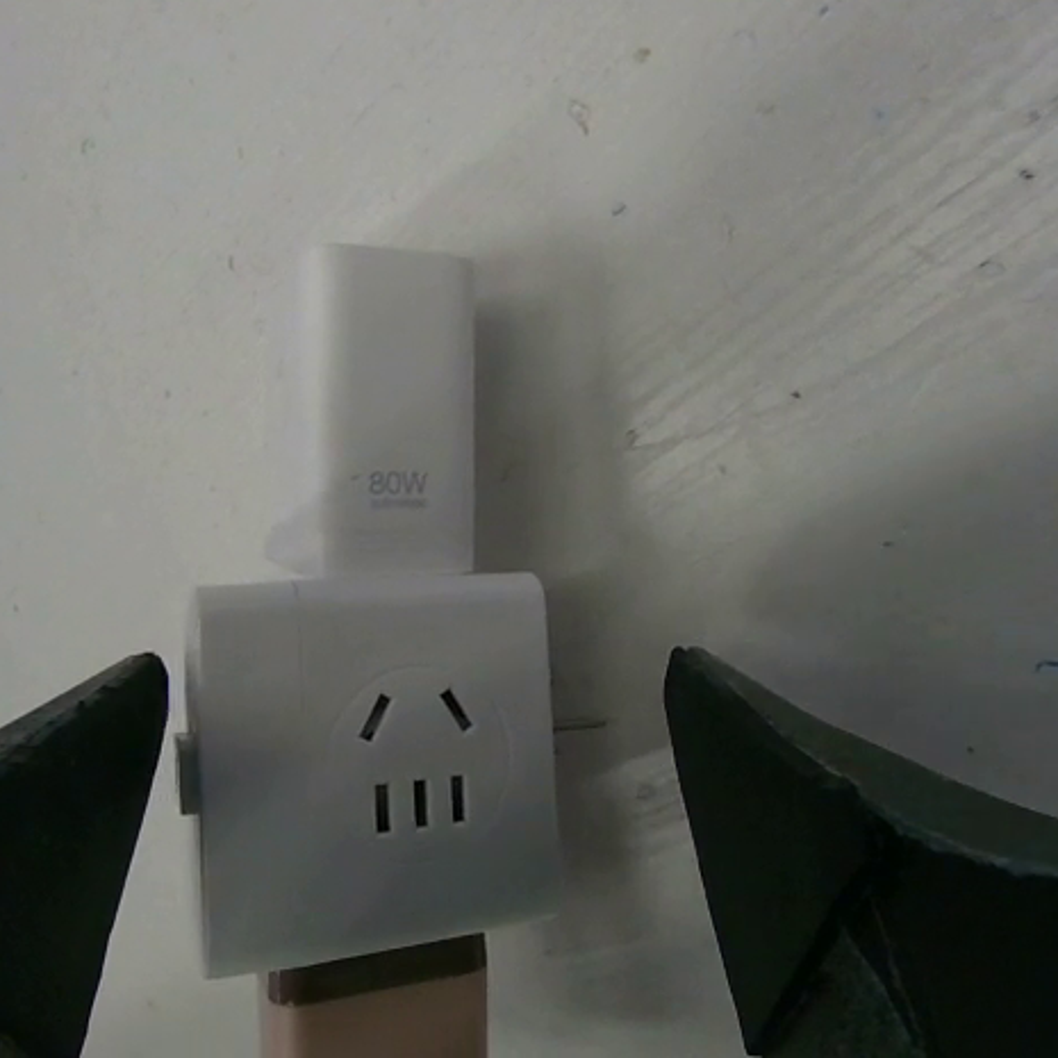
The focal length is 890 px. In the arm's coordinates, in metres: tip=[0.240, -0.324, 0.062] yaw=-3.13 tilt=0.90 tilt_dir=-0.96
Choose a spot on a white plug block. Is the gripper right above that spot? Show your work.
White plug block: pixel (369, 749)
Going straight down, the gripper lands at: (418, 665)
Offset right in the picture: about 0.001 m
Offset up in the picture: about -0.010 m
Picture right, in the arm's axes = (cos(yaw), sin(yaw)) = (cos(-3.13), sin(-3.13)) = (-1.000, -0.012)
Picture up, in the arm's axes = (-sin(yaw), cos(yaw)) = (0.012, -1.000)
Move = offset right * picture right + offset up * picture up = 0.001 * (-1.000, -0.012) + (-0.010) * (0.012, -1.000) = (-0.001, 0.010) m
New position = tip + move = (0.240, -0.324) + (-0.001, 0.010) = (0.239, -0.314) m
Distance to move = sqrt((-0.001)^2 + 0.010^2) = 0.010 m
Lined up (within 0.02 m)? 0.010 < 0.02, so yes
